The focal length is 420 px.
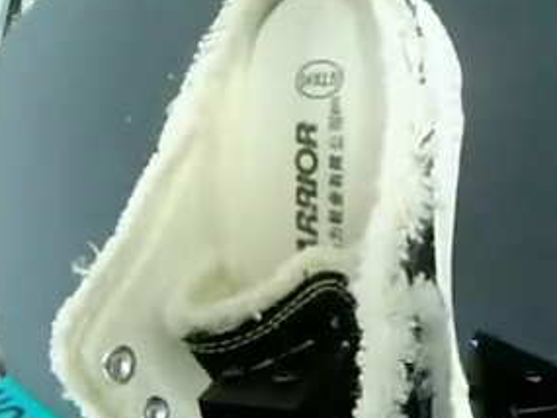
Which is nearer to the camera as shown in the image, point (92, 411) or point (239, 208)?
point (92, 411)

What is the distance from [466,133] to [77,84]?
25.8 centimetres

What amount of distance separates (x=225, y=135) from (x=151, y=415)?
0.081 metres

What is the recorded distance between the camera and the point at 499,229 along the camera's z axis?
0.121 m

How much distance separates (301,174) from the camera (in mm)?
120

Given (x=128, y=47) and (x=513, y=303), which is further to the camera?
(x=128, y=47)

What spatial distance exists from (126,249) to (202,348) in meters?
0.033

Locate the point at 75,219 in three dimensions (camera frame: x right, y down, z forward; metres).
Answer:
(-0.146, 0.009, 0.267)

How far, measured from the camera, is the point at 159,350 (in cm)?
10.3

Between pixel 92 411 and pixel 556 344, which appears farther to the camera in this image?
pixel 556 344

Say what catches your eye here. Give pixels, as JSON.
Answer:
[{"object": "black tongue", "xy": [286, 358]}]

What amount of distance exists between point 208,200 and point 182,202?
0.41 inches

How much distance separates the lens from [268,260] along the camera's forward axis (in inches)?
4.93

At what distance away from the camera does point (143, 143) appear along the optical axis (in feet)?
0.708

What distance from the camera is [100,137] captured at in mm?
242

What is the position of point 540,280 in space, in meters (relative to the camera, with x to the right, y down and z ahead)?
(0.084, 0.025, 0.114)

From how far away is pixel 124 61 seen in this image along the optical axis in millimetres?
227

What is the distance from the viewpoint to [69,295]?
286 millimetres
